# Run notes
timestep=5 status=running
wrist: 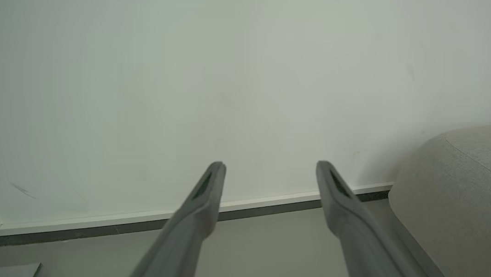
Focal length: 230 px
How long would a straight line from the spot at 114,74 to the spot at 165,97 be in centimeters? 9.3 cm
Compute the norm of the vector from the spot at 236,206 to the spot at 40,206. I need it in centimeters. 47.3 cm
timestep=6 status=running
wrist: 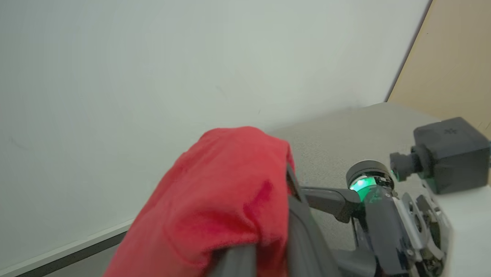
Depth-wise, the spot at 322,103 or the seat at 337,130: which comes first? the seat at 337,130
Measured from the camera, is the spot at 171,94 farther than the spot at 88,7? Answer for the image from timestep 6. yes
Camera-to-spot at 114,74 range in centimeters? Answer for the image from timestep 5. 42.8 cm
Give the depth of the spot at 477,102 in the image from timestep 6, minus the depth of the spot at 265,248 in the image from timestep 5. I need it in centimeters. 44.9 cm
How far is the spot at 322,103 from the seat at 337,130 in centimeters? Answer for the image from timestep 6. 29.3 cm
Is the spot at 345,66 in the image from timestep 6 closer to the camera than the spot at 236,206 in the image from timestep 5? no
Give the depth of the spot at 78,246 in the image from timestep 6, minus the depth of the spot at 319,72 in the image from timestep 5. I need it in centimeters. 8.9 cm
